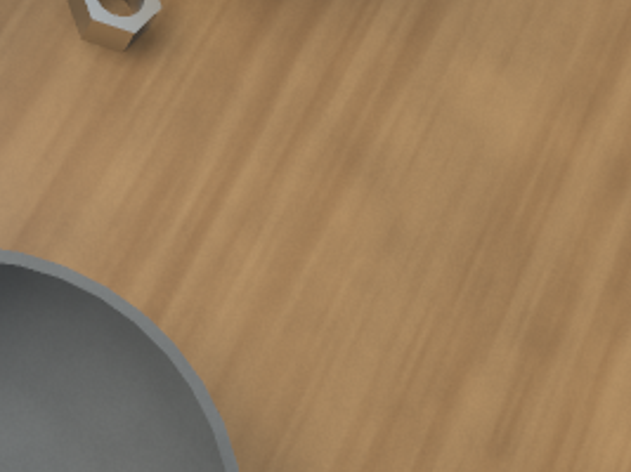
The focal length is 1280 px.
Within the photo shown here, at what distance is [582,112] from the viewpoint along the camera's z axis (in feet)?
1.262

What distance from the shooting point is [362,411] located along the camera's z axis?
31.9 cm

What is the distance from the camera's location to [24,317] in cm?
27.1

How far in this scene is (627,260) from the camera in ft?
1.220

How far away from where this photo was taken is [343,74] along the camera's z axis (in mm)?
354

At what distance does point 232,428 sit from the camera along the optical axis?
0.303m

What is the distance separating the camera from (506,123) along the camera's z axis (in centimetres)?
37.2

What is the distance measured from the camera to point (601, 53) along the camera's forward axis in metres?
0.396
